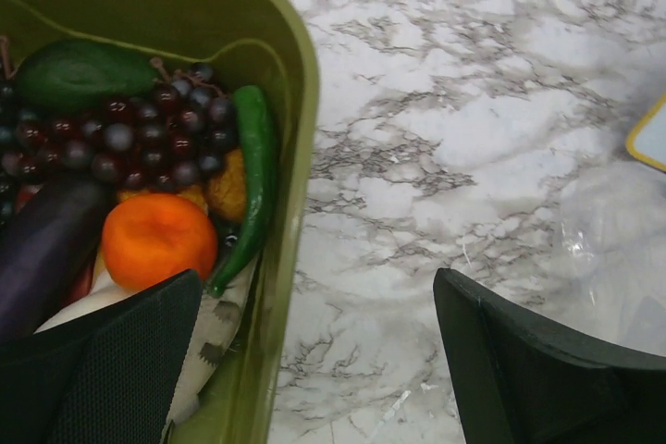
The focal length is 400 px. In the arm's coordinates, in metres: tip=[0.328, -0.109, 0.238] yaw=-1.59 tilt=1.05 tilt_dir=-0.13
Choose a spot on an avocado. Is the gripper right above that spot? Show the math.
Avocado: at (80, 72)
Spot straight below the gripper: (299, 281)
Offset right in the picture ≈ -0.147 m
Offset up in the picture ≈ 0.147 m
Picture right, in the arm's axes = (cos(yaw), sin(yaw)) = (cos(-1.59), sin(-1.59)) = (-0.019, -1.000)
Picture up, in the arm's axes = (-sin(yaw), cos(yaw)) = (1.000, -0.019)
Move = offset right × picture right + offset up × picture up = -0.147 × (-0.019, -1.000) + 0.147 × (1.000, -0.019) = (0.150, 0.144) m
Goal = tip + move = (0.328, -0.109) + (0.150, 0.144) = (0.478, 0.035) m
Distance to move = √(0.150² + 0.144²) = 0.208 m
Lined up (within 0.02 m)? 0.208 ≥ 0.02, so no
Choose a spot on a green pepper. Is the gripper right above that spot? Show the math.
Green pepper: at (253, 166)
Spot straight below the gripper: (299, 281)
Offset right in the picture ≈ -0.025 m
Offset up in the picture ≈ 0.083 m
Picture right, in the arm's axes = (cos(yaw), sin(yaw)) = (cos(-1.59), sin(-1.59)) = (-0.019, -1.000)
Picture up, in the arm's axes = (-sin(yaw), cos(yaw)) = (1.000, -0.019)
Move = offset right × picture right + offset up × picture up = -0.025 × (-0.019, -1.000) + 0.083 × (1.000, -0.019) = (0.083, 0.023) m
Goal = tip + move = (0.328, -0.109) + (0.083, 0.023) = (0.411, -0.086) m
Distance to move = √(0.083² + 0.023²) = 0.086 m
Lined up (within 0.02 m)? 0.086 ≥ 0.02, so no
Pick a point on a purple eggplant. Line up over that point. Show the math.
Purple eggplant: at (24, 264)
Spot straight below the gripper: (299, 281)
Offset right in the picture ≈ -0.165 m
Offset up in the picture ≈ 0.013 m
Picture right, in the arm's axes = (cos(yaw), sin(yaw)) = (cos(-1.59), sin(-1.59)) = (-0.019, -1.000)
Picture up, in the arm's axes = (-sin(yaw), cos(yaw)) = (1.000, -0.019)
Move = offset right × picture right + offset up × picture up = -0.165 × (-0.019, -1.000) + 0.013 × (1.000, -0.019) = (0.016, 0.165) m
Goal = tip + move = (0.328, -0.109) + (0.016, 0.165) = (0.344, 0.056) m
Distance to move = √(0.016² + 0.165²) = 0.166 m
Lined up already (within 0.02 m)? 0.166 ≥ 0.02, so no
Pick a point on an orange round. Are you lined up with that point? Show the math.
Orange round: at (158, 239)
Spot straight below the gripper: (299, 281)
Offset right in the picture ≈ -0.082 m
Offset up in the picture ≈ 0.027 m
Picture right, in the arm's axes = (cos(yaw), sin(yaw)) = (cos(-1.59), sin(-1.59)) = (-0.019, -1.000)
Picture up, in the arm's axes = (-sin(yaw), cos(yaw)) = (1.000, -0.019)
Move = offset right × picture right + offset up × picture up = -0.082 × (-0.019, -1.000) + 0.027 × (1.000, -0.019) = (0.029, 0.081) m
Goal = tip + move = (0.328, -0.109) + (0.029, 0.081) = (0.357, -0.028) m
Distance to move = √(0.029² + 0.081²) = 0.086 m
Lined up (within 0.02 m)? 0.086 ≥ 0.02, so no
